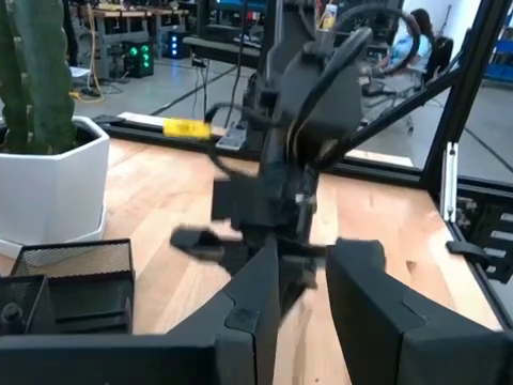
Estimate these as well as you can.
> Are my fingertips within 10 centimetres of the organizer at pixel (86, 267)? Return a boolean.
false
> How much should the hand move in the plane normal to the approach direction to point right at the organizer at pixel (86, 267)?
left by 20.6 centimetres, then down by 14.3 centimetres
